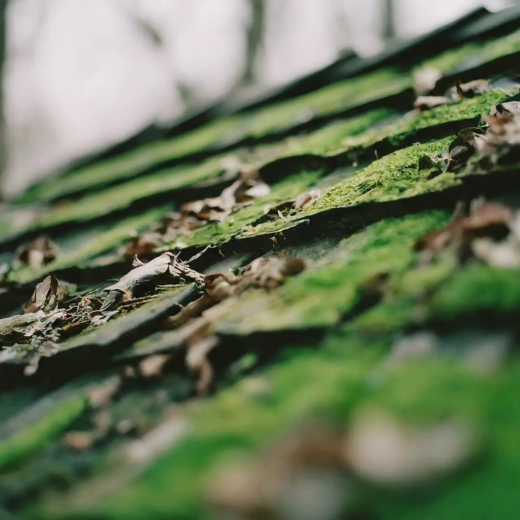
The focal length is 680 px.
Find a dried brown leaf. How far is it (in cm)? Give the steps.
Position in the image: (406, 449)
Edges: (345, 448), (477, 447)
Size in the image = sqrt((477 - 345)^2 + (448 - 447)^2) = 132 px
True size: about 7.0 cm
Distance from the camera = focal length * true size / size in the image = 680 * 7.0 / 132 = 36.1 cm
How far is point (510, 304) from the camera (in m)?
0.399
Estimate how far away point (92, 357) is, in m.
0.533
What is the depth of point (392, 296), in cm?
45.0
